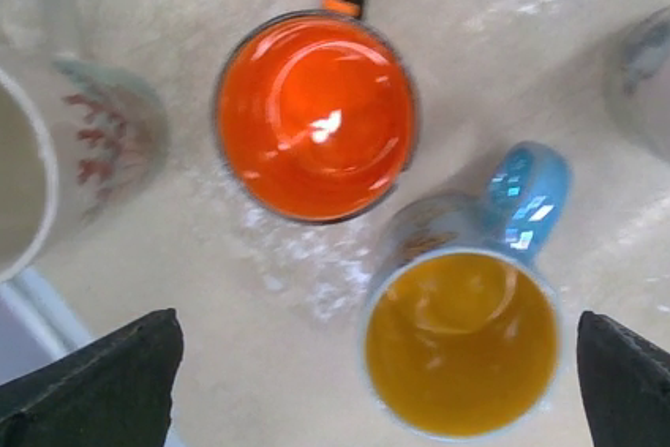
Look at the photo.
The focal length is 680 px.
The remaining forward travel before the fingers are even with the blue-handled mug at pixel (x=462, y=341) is 5 in.
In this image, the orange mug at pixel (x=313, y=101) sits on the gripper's left.
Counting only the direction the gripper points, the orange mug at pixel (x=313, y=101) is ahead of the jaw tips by 8 in.
